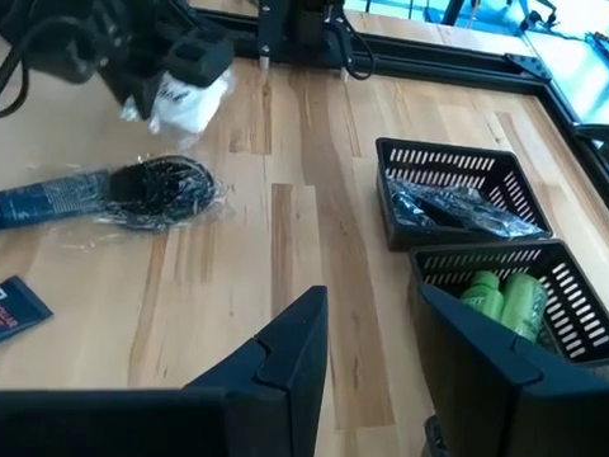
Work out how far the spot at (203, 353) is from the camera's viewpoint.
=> approximately 11.9 inches
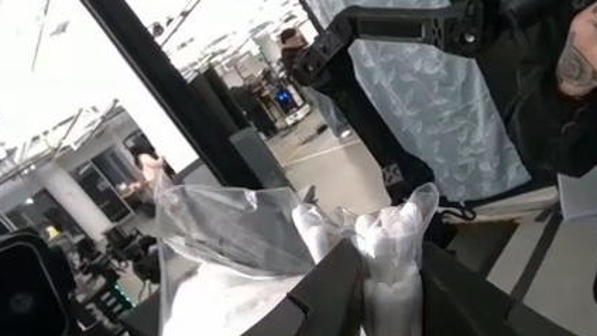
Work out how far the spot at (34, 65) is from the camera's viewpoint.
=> approximately 127.9 inches
